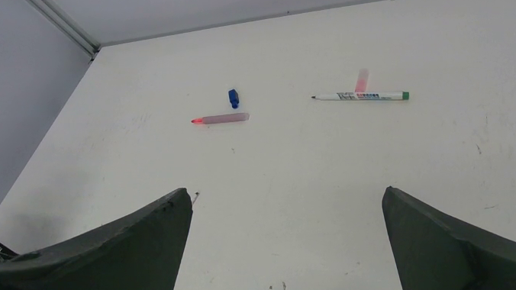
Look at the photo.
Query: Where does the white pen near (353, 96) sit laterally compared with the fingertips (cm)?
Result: right by 8.8cm
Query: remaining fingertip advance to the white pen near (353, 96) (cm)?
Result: 27.1cm
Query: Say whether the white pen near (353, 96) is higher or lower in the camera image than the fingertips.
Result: higher
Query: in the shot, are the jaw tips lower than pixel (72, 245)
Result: no
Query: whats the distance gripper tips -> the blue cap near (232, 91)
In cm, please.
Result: 41.3cm
